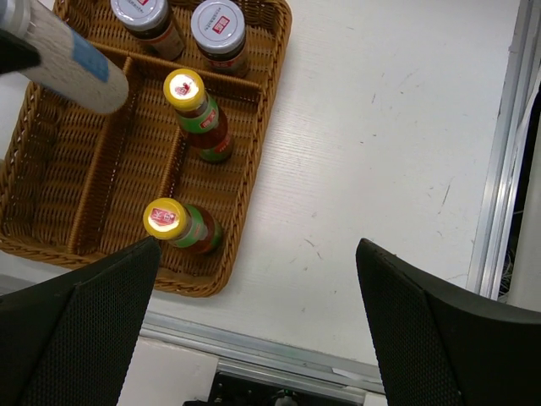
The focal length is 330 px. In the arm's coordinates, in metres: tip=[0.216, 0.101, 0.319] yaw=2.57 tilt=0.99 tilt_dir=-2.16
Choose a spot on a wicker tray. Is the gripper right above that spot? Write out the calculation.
Wicker tray: at (127, 154)
Where the gripper would land: (260, 242)
Offset right in the image ≈ -0.186 m
Offset up in the image ≈ 0.118 m
Image right, in the arm's axes = (cos(yaw), sin(yaw)) = (cos(2.57), sin(2.57)) = (-0.841, 0.541)
Image up, in the arm's axes = (-sin(yaw), cos(yaw)) = (-0.541, -0.841)
Move = offset right × image right + offset up × image up = -0.186 × (-0.841, 0.541) + 0.118 × (-0.541, -0.841) = (0.093, -0.200) m
Target = tip + move = (0.216, 0.101) + (0.093, -0.200) = (0.309, -0.099) m
Distance to move = √(0.093² + (-0.200)²) = 0.221 m
Lined up (within 0.02 m)? 0.221 ≥ 0.02, so no
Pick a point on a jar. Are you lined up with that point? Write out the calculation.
Jar: at (218, 27)
Where the gripper would land: (260, 242)
Offset right in the image ≈ -0.051 m
Offset up in the image ≈ 0.242 m
Image right, in the arm's axes = (cos(yaw), sin(yaw)) = (cos(2.57), sin(2.57)) = (-0.841, 0.541)
Image up, in the arm's axes = (-sin(yaw), cos(yaw)) = (-0.541, -0.841)
Move = offset right × image right + offset up × image up = -0.051 × (-0.841, 0.541) + 0.242 × (-0.541, -0.841) = (-0.088, -0.231) m
Target = tip + move = (0.216, 0.101) + (-0.088, -0.231) = (0.128, -0.130) m
Distance to move = √((-0.088)² + (-0.231)²) = 0.247 m
Lined up (within 0.02 m)? 0.247 ≥ 0.02, so no
